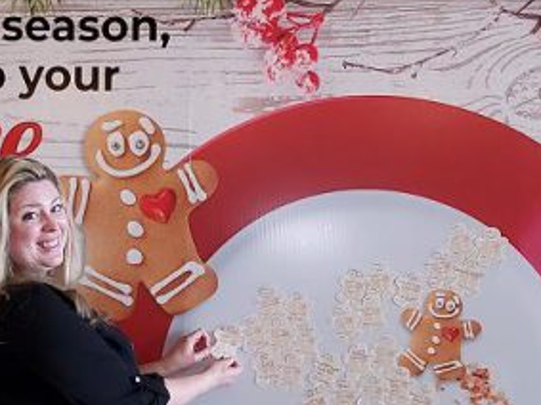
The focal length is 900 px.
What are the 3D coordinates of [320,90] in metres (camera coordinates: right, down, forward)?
(0.09, -0.21, 1.77)

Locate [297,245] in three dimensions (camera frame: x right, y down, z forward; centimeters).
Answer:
(5, 9, 177)

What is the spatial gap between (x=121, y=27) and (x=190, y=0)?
5.7 inches

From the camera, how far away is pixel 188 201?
1.78 m

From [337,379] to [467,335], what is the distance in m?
0.27

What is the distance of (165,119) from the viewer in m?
1.78

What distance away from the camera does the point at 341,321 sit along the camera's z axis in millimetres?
1756

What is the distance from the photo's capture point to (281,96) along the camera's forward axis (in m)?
1.77

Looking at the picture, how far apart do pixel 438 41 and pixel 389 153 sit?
0.75 feet

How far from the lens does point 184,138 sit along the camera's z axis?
1784 mm

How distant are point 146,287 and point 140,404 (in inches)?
14.2

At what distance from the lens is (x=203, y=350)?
1.75 m

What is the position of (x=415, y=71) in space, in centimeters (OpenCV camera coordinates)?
(27, -24, 176)

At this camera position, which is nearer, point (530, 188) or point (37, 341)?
point (37, 341)

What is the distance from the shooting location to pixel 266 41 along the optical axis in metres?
1.77

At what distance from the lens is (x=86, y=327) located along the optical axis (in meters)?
1.45

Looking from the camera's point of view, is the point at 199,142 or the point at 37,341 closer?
the point at 37,341

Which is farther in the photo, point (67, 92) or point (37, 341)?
point (67, 92)

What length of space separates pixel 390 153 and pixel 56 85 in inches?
26.3

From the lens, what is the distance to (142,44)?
179 cm

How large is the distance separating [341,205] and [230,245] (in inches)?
9.1
